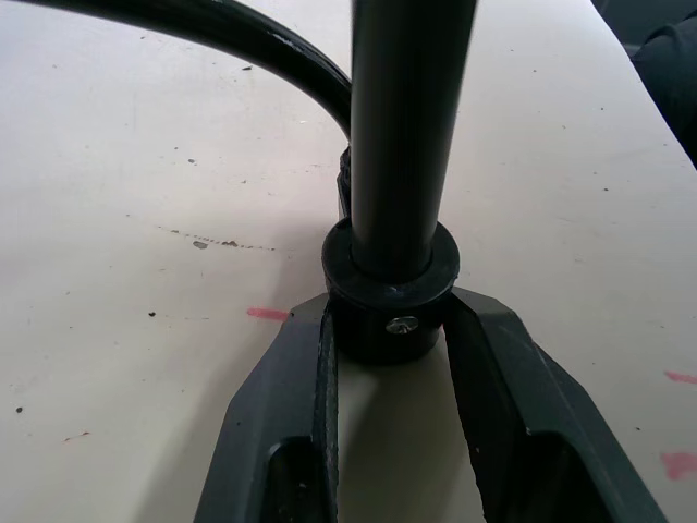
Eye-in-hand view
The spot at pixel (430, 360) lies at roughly 0.101 meters from the camera.
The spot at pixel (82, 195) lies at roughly 0.133 meters from the camera.
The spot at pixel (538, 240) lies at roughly 0.130 meters from the camera.
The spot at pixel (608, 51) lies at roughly 0.220 meters from the camera.
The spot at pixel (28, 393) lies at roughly 0.092 meters from the camera.
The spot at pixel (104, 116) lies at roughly 0.161 meters from the camera.
